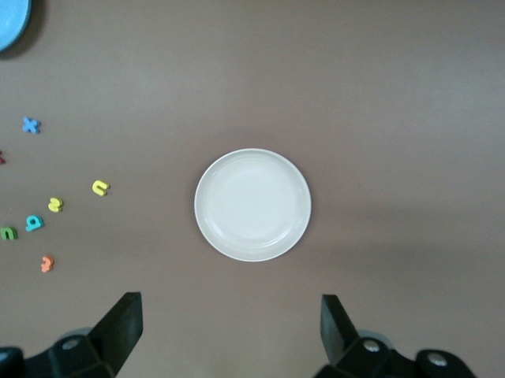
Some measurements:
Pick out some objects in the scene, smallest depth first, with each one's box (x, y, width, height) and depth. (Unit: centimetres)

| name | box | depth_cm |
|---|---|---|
| white plate | [194, 149, 117, 112] | 54.0 |
| blue letter | [26, 215, 18, 17] | 57.2 |

